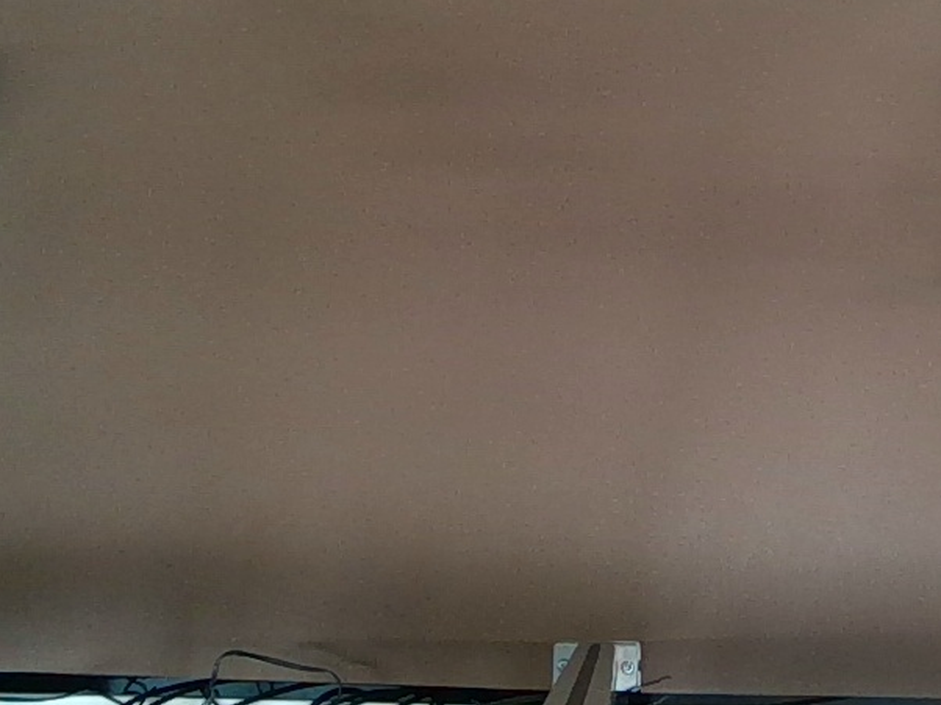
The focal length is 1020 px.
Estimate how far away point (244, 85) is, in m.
1.148
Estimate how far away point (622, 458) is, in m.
1.022
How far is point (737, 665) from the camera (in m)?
0.958
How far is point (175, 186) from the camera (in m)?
1.112
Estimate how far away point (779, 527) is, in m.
1.002
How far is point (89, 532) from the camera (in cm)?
99.7
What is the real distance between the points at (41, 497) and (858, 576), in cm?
80.8
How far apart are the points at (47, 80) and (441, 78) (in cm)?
44.5
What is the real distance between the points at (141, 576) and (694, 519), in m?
0.538
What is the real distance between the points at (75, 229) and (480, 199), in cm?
43.5
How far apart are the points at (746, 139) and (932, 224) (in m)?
0.219
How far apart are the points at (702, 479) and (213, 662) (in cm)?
49.4
